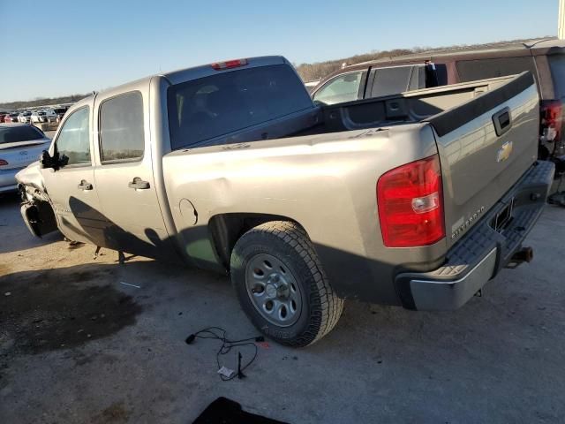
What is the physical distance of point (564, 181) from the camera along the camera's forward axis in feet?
17.5

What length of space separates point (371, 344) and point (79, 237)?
12.2 ft

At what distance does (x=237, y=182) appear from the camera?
298 cm

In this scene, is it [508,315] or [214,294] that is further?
[214,294]

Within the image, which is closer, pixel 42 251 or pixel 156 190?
pixel 156 190

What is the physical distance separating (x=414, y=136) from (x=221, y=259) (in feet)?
6.10

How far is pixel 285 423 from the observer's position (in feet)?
8.41

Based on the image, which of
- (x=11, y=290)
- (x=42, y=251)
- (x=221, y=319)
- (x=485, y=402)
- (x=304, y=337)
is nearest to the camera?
(x=485, y=402)

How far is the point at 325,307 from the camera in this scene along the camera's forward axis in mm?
2895

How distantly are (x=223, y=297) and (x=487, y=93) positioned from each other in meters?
2.70

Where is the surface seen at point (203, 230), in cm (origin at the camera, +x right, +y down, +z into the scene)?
(-59, 13, 343)

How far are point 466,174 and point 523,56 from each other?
362 centimetres

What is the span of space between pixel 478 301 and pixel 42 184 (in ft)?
15.7

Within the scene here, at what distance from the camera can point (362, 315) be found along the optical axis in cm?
356

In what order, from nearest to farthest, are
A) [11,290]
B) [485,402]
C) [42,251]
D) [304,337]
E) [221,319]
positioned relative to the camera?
[485,402], [304,337], [221,319], [11,290], [42,251]

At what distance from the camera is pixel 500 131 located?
9.43 feet

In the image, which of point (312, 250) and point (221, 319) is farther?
point (221, 319)

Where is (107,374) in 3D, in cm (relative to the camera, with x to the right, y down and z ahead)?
(-123, 114, 323)

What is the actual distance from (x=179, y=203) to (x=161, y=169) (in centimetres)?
31

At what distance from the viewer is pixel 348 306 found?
3.70 meters

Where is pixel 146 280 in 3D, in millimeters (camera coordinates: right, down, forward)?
(-1419, 712, 4793)

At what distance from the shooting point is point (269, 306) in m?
3.30

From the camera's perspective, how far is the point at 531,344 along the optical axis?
2990mm
